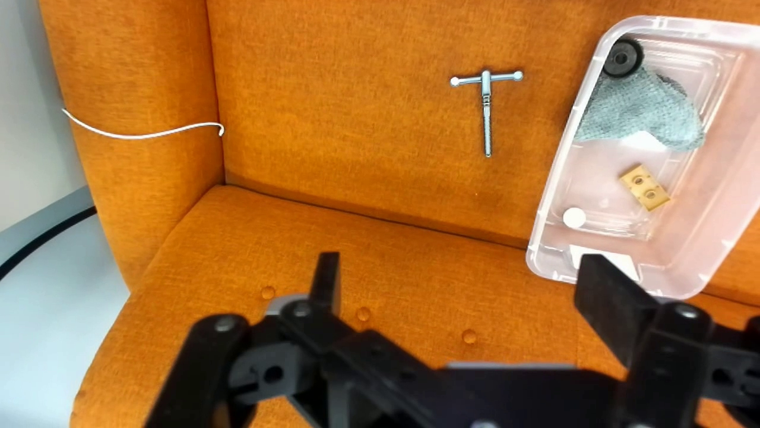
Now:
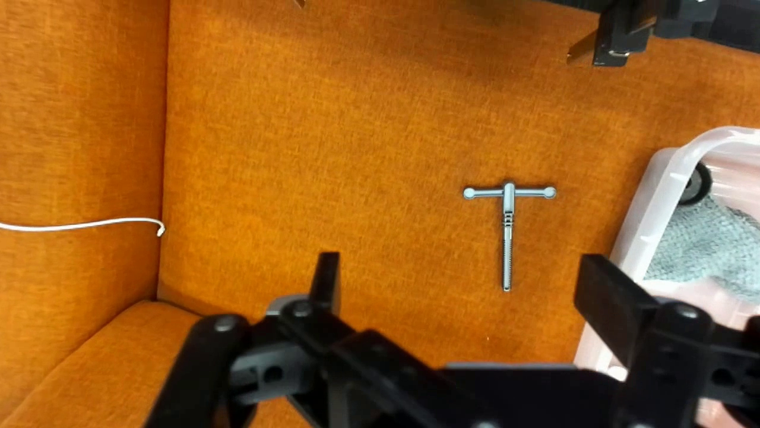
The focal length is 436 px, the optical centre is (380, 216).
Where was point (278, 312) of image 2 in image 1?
on the gripper
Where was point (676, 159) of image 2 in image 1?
[601, 43]
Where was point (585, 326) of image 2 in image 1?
[549, 178]
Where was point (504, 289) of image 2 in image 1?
[487, 155]
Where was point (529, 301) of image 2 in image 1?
[507, 163]
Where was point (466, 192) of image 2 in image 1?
[453, 81]
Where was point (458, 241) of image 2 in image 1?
[449, 121]
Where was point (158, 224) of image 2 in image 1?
[219, 126]
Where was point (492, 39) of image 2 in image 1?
out of view
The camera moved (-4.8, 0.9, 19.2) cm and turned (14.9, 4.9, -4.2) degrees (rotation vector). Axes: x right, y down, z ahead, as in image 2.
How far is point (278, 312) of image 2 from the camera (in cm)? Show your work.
Match in image 1: it moves with the camera, so can't triangulate
Estimated depth ≈ 11.5 cm
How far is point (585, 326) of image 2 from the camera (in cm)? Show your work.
Match in image 1: (549, 178)
Lens distortion: small
With the camera's turn undone = (549, 178) rotated by (-14.9, -4.9, 4.2) degrees = (508, 303)
Disparity in x = 508 - 585 = -77 px
Pixels from centre = 508 - 380 = 128 px
Depth = (focal length * move right - pixels from centre * move ahead) / disparity = (436 * (-4.8) - 128 * 19.2) / (-77) = (-2092.8 - 2457.6) / (-77) = -4550.4 / (-77) = 59.1 cm
